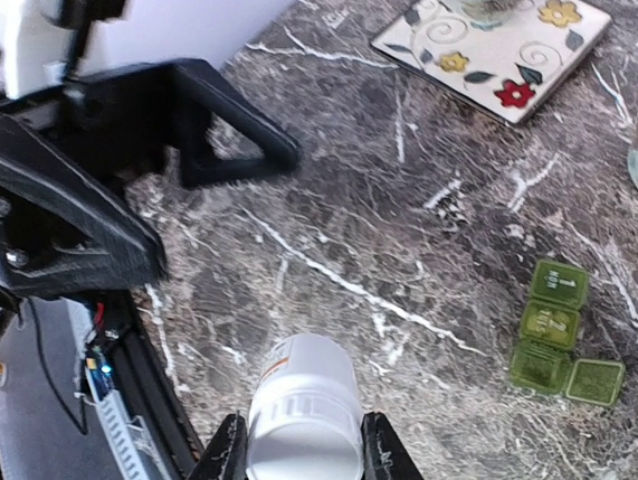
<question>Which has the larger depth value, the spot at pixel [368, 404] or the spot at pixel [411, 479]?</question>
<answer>The spot at pixel [368, 404]</answer>
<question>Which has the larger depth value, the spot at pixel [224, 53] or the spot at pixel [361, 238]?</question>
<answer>The spot at pixel [224, 53]</answer>
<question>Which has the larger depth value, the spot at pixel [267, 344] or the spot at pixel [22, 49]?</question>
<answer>The spot at pixel [267, 344]</answer>
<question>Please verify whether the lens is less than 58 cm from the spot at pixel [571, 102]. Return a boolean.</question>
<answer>True</answer>
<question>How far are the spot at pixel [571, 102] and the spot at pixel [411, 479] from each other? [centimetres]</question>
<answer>Around 35.7 cm</answer>
